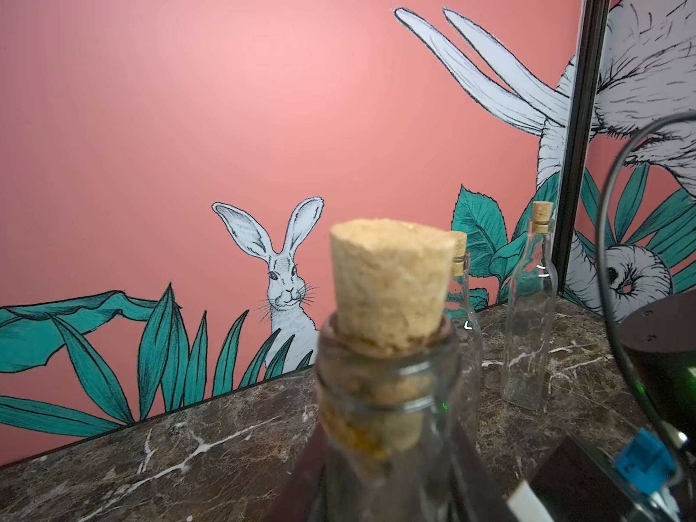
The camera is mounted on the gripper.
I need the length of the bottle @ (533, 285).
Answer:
274 mm
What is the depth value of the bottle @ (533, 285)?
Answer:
367 mm
